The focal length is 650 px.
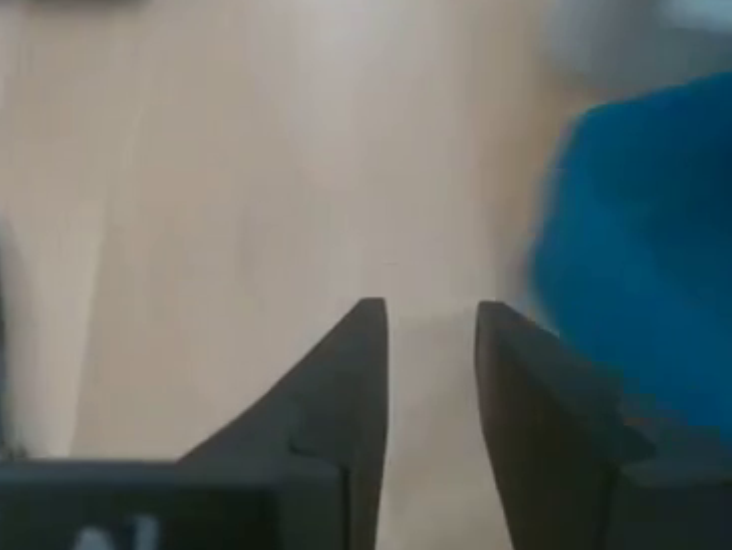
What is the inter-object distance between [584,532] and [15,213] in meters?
0.226

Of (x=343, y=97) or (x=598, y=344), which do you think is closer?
(x=598, y=344)

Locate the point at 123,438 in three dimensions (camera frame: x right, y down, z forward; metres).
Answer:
(-0.073, 0.049, 0.199)

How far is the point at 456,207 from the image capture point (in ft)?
0.830

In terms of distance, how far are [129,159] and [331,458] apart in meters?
0.217

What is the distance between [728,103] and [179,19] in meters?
0.227

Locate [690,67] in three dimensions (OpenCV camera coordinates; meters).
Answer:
(0.135, -0.086, 0.263)

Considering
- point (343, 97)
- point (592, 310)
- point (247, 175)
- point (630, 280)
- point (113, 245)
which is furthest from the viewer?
point (343, 97)

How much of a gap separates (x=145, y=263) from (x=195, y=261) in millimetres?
17

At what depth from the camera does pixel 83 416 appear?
0.657 ft

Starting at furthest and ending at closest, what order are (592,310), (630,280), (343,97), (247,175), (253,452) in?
(343,97) → (247,175) → (592,310) → (630,280) → (253,452)

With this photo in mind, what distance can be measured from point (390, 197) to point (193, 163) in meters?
0.077

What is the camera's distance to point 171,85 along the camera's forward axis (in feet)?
0.877

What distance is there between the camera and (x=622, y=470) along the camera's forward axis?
0.058 metres

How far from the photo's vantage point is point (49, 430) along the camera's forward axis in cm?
19.7

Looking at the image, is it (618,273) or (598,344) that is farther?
(598,344)

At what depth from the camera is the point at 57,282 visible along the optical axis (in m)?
0.220

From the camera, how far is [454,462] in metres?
0.206

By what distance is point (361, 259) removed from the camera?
23.7 cm

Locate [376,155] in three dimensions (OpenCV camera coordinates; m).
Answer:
(0.004, -0.048, 0.261)

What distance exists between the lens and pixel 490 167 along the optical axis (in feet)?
0.868

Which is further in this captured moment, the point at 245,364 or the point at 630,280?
the point at 245,364

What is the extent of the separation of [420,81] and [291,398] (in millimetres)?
238
